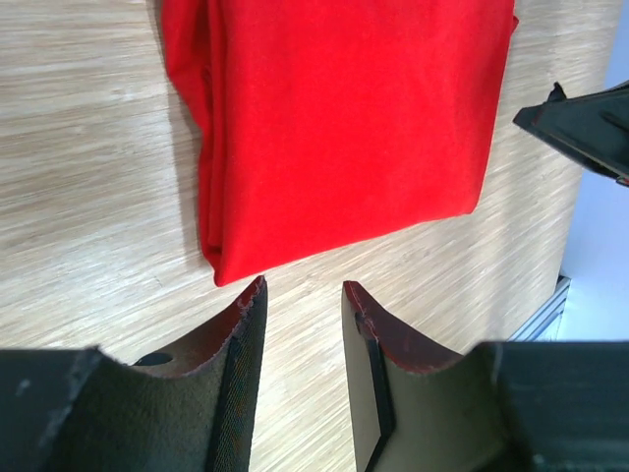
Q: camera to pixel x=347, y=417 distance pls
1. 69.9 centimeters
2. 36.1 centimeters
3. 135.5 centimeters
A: 2
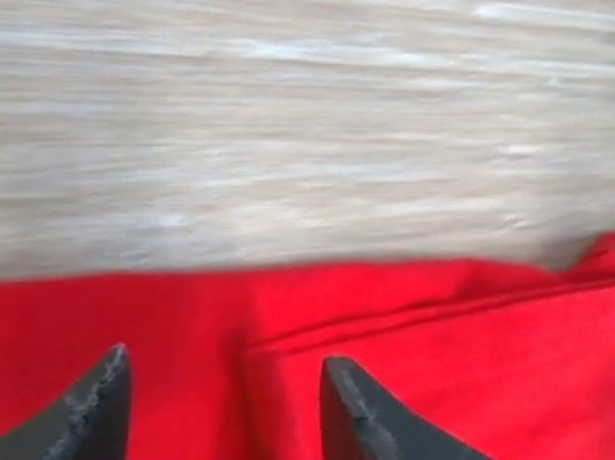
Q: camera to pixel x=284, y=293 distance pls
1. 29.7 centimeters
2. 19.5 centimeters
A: 2
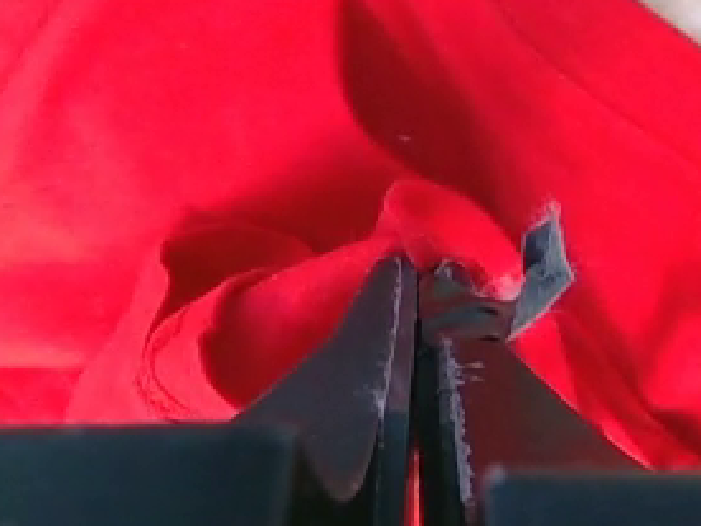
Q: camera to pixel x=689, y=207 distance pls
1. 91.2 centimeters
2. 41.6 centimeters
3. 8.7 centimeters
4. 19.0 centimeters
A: 4
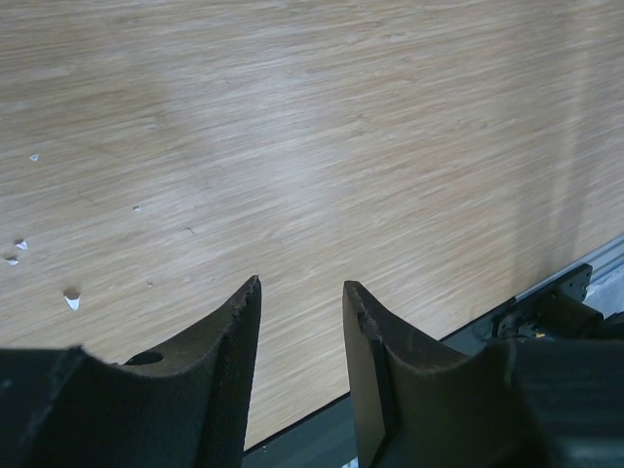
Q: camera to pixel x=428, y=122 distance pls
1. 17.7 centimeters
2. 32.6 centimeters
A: 2
